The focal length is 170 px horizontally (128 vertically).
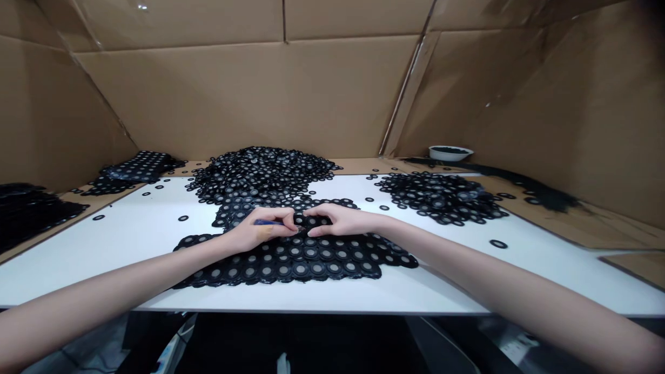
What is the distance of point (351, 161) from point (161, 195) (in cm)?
62.8

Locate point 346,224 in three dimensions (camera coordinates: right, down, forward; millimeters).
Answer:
(18, 70, 253)

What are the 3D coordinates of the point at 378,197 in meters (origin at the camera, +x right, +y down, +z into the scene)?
(0.102, 0.033, 0.440)

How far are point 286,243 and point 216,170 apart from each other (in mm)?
351

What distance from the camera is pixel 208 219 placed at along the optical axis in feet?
0.966

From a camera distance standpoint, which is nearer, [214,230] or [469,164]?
[214,230]

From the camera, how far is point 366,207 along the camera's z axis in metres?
0.401

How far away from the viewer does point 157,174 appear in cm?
41.4

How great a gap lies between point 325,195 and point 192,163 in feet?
1.801

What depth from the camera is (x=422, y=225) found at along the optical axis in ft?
1.207

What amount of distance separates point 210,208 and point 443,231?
17.91 inches

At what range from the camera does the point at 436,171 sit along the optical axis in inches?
24.60

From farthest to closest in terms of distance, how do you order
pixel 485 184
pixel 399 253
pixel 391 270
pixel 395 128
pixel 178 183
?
pixel 395 128 → pixel 485 184 → pixel 178 183 → pixel 399 253 → pixel 391 270

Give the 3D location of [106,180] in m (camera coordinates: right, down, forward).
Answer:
(-0.647, -0.022, 0.340)

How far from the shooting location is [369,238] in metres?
0.300

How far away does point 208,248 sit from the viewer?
0.183 meters

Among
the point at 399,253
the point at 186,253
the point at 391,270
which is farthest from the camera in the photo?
the point at 399,253

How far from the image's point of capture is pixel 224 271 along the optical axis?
20.2 centimetres

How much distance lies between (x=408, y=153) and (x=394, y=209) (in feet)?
1.362

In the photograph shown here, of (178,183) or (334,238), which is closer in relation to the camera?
(334,238)

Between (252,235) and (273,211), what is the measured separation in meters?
0.050

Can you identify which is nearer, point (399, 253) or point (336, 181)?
point (399, 253)

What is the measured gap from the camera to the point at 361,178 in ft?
1.762
